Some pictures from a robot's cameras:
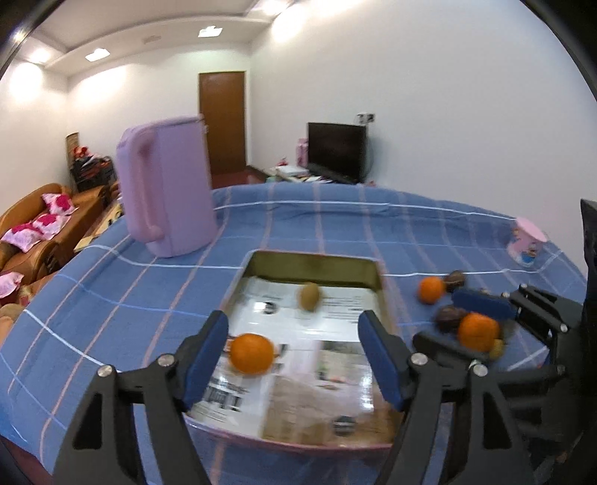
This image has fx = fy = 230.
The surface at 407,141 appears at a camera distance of 48.7 inches.
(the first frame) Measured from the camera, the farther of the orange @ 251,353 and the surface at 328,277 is the surface at 328,277.
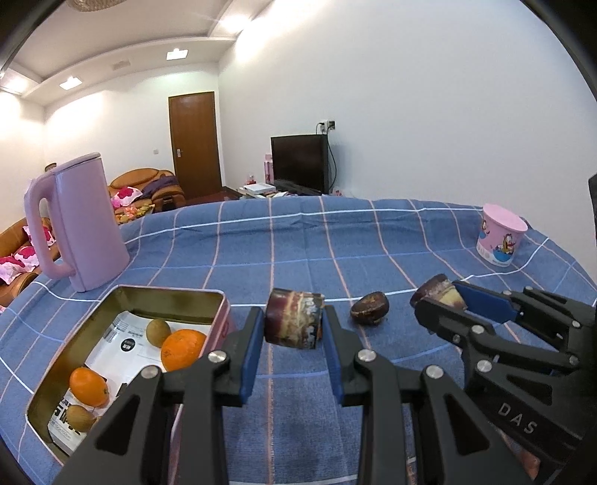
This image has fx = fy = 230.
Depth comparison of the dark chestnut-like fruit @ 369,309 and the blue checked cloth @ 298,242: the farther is the blue checked cloth.
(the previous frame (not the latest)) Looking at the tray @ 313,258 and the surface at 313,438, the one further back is the tray @ 313,258.
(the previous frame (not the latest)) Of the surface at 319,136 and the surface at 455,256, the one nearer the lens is the surface at 455,256.
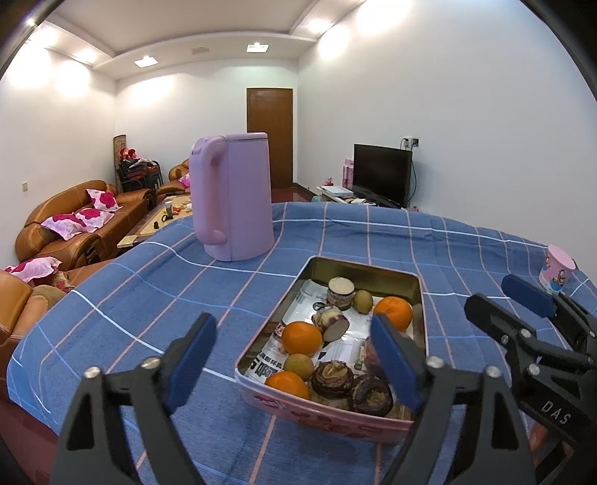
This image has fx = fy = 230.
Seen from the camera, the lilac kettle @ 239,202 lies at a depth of 13.8 inches.
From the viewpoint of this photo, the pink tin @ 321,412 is 5.0 inches away.
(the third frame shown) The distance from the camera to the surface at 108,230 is 64.5 inches.
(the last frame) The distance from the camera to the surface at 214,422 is 5.6 inches.
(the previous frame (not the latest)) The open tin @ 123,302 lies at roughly 8.3 inches from the camera.
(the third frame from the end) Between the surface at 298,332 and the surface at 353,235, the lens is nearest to the surface at 298,332.
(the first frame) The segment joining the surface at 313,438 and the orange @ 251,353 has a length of 3.3 inches.
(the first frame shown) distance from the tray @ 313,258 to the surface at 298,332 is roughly 3.4 inches
